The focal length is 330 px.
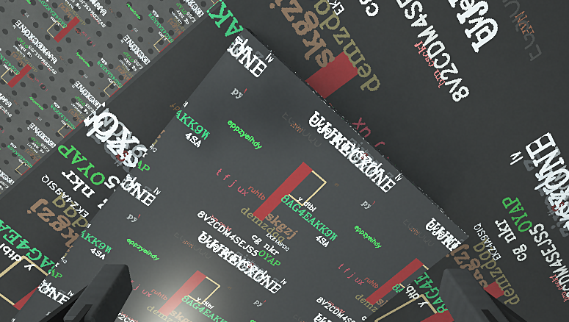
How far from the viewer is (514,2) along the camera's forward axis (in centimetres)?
13.4

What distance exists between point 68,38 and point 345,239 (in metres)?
0.899

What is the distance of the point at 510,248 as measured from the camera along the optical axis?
17.7 centimetres

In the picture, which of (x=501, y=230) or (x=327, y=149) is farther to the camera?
(x=501, y=230)

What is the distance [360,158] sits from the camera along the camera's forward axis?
0.431 feet

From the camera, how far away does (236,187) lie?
0.134 metres

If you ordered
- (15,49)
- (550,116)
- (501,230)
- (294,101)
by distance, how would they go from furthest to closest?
(15,49) > (501,230) > (550,116) > (294,101)

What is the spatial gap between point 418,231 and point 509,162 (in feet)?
0.193

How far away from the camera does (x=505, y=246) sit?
176 millimetres

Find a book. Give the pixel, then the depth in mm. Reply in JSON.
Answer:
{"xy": [254, 217], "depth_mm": 140}

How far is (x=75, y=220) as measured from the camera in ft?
0.537

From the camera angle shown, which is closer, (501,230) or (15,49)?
(501,230)

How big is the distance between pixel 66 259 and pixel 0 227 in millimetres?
51

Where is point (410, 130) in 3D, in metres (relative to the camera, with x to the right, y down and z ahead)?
(0.057, -0.014, 0.152)

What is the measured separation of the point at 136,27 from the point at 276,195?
2.629ft

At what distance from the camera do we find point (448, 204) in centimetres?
16.6

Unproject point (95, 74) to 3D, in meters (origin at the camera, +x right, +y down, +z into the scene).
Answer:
(-0.470, -0.214, 0.814)

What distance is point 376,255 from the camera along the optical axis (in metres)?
0.148
